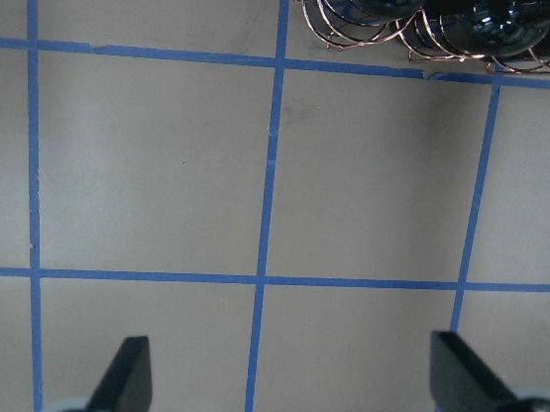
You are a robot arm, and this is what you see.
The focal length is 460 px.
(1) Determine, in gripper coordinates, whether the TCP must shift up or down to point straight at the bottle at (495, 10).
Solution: Up.
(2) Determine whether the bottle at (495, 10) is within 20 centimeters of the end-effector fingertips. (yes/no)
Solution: No.
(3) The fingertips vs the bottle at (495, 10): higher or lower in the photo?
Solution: Lower.
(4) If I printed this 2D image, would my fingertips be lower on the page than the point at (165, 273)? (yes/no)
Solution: Yes.
